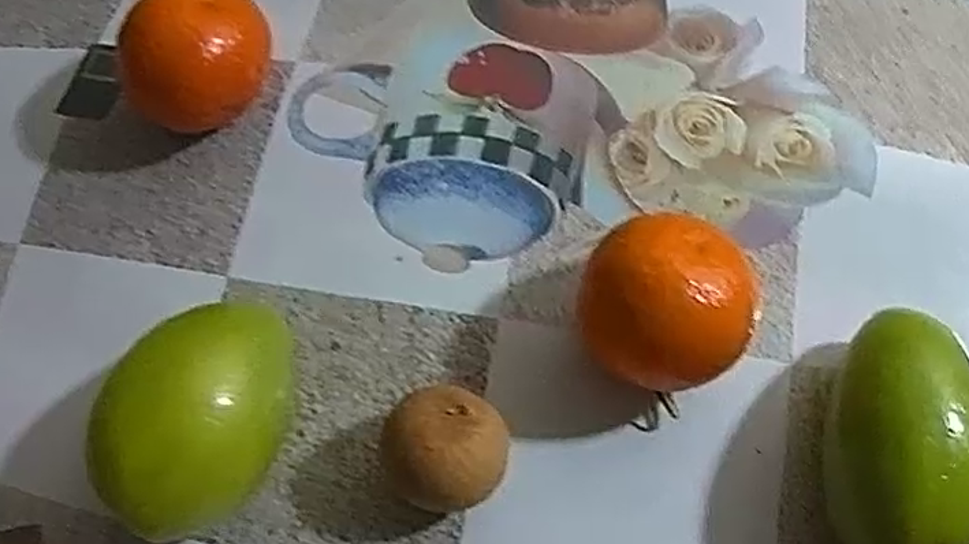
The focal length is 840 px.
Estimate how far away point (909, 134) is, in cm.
20.5
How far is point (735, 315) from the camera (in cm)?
16.0
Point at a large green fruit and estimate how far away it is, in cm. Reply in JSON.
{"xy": [905, 414], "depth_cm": 15.0}
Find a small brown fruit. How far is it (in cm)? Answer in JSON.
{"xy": [442, 439], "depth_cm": 15.3}
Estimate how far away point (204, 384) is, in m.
0.144
